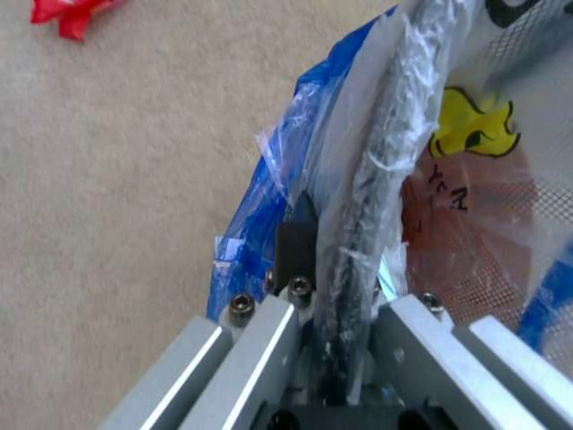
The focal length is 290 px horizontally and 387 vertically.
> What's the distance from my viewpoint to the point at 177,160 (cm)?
The point at 177,160 sits about 40 cm away.
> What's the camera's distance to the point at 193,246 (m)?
It's about 0.38 m away.
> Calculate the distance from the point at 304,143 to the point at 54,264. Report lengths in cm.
About 34 cm.
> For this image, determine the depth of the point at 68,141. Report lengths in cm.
36 cm, roughly.
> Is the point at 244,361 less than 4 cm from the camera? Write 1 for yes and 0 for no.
0
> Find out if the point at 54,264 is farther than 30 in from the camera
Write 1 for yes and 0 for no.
0
